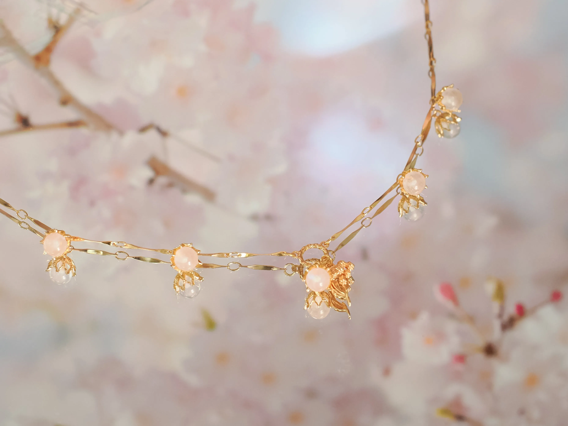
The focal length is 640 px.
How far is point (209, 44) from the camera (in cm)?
20.4
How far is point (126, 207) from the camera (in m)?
0.208
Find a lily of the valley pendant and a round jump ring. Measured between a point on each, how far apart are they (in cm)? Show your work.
Lily of the valley pendant: pixel (58, 256), depth ≈ 17.3 cm
Round jump ring: pixel (308, 248), depth ≈ 17.1 cm
Difference in the image plane ≈ 6.7 cm
Depth difference = 17.3 − 17.1 = 0.2 cm
Straight-line distance = √(difference in the image plane² + depth difference²) = √(6.7² + 0.2²) = 6.7 cm
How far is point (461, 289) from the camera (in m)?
0.210
